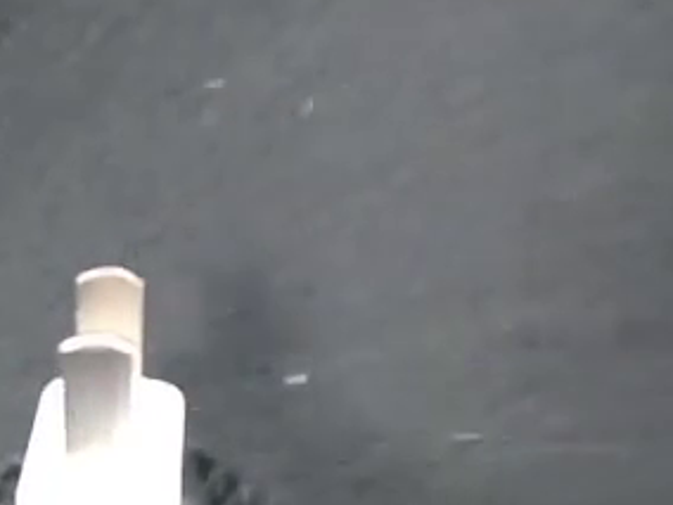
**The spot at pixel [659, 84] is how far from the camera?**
Close to 12.8cm.

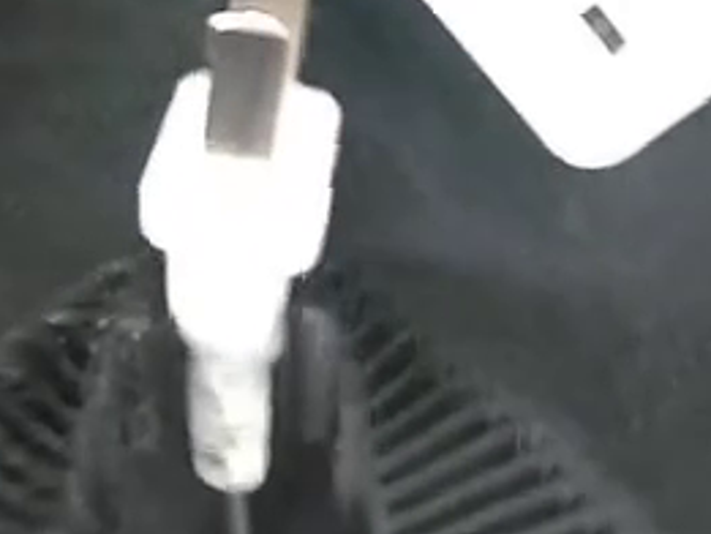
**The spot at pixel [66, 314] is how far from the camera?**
Close to 11.1cm.

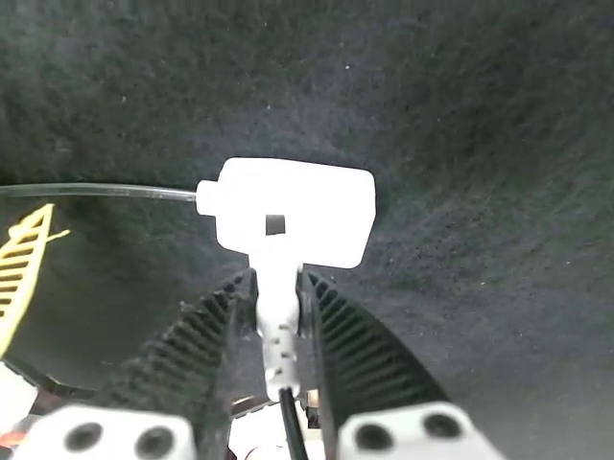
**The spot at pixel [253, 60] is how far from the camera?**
Close to 11.4cm.

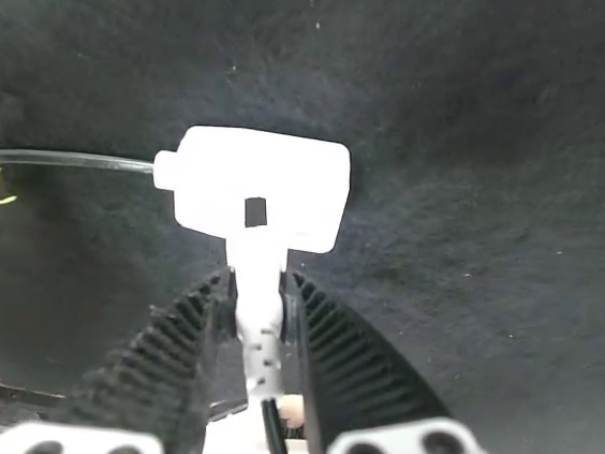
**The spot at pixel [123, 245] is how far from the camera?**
Close to 17.5cm.

